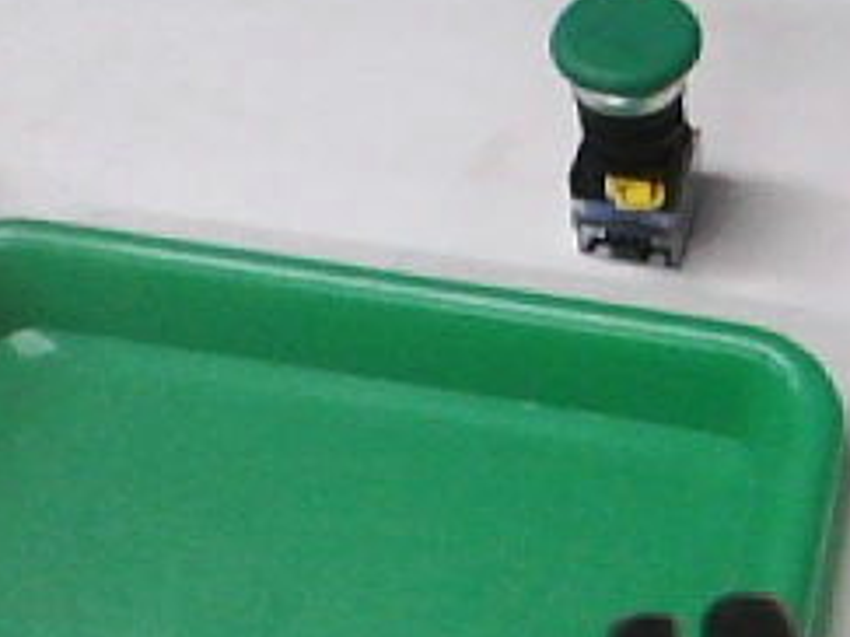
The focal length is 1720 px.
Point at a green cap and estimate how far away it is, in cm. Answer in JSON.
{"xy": [627, 40], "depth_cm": 42.7}
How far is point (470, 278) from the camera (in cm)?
47.9
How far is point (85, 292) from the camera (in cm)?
46.1
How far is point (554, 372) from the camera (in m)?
0.444
